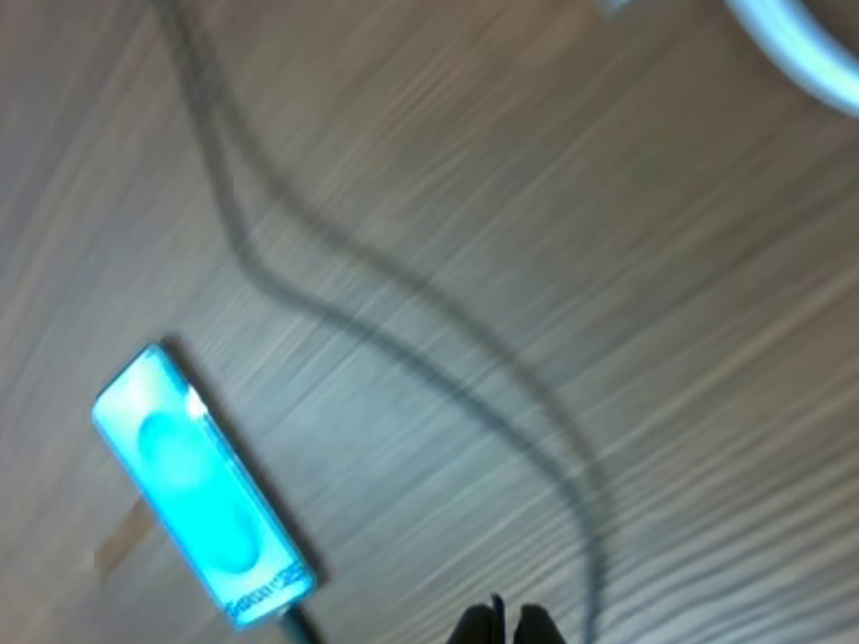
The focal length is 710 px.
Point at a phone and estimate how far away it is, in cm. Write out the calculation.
Position in the image: (151, 415)
Opposite edges: (122, 371), (283, 608)
Size in pixels = sqrt((283 - 122)^2 + (608 - 371)^2) = 287 px
Actual size ≈ 14.6 cm
Distance = focal length * actual size / size in pixels = 710 * 14.6 / 287 = 36.1 cm
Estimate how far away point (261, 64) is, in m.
0.288
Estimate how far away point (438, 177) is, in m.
0.271
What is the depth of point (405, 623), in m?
0.336
